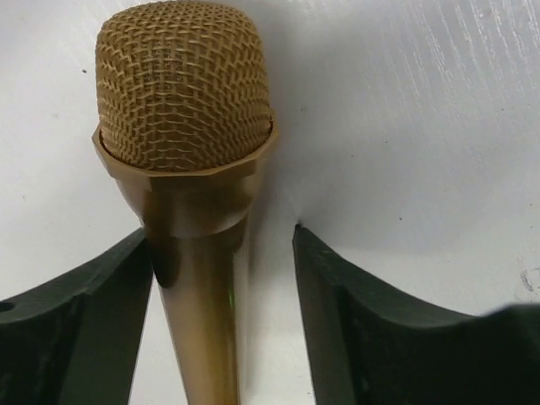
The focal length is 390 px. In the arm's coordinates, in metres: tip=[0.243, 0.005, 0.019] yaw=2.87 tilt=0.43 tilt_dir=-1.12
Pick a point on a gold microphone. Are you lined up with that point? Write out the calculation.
Gold microphone: at (185, 136)
Where the gripper would land: (225, 237)
Error right in the picture ≈ 0.003 m
Error up in the picture ≈ 0.057 m
Picture right, in the arm's axes = (cos(yaw), sin(yaw)) = (cos(2.87), sin(2.87)) = (-0.963, 0.268)
Picture up, in the arm's axes = (-sin(yaw), cos(yaw)) = (-0.268, -0.963)
Move = error right * picture right + error up * picture up = 0.003 * (-0.963, 0.268) + 0.057 * (-0.268, -0.963) = (-0.018, -0.054) m
New position = tip + move = (0.243, 0.005) + (-0.018, -0.054) = (0.225, -0.049) m
Length of the move = sqrt((-0.018)^2 + (-0.054)^2) = 0.057 m
Lined up (within 0.02 m)? 0.057 >= 0.02, so no
